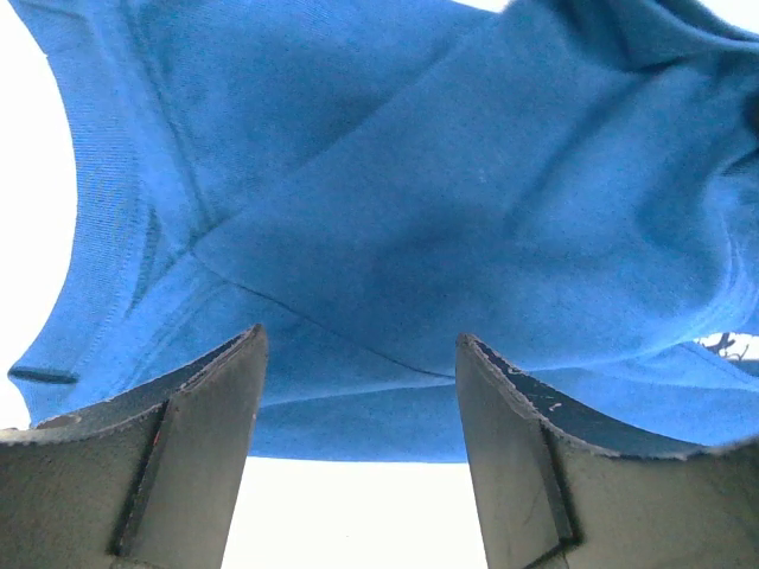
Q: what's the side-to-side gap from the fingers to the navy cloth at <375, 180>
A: 4 millimetres to the right
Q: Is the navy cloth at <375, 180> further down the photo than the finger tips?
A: no
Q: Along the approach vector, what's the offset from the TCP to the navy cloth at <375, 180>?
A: approx. 52 millimetres
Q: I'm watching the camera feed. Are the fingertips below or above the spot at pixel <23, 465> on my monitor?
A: above
